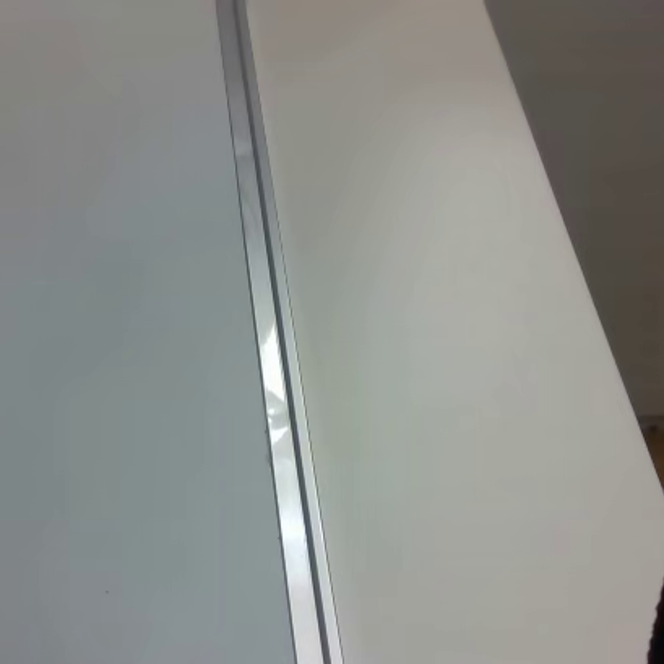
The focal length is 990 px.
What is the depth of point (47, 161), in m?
0.528
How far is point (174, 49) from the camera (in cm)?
59.6
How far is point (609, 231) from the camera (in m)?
0.978
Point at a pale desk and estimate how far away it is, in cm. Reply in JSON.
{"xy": [437, 408], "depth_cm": 46.0}
